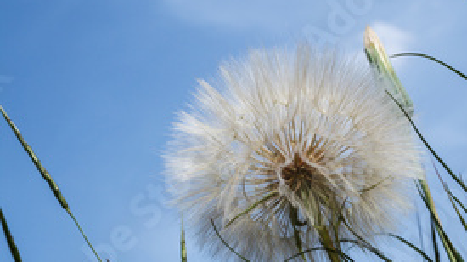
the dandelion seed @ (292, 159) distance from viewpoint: 48.0 cm
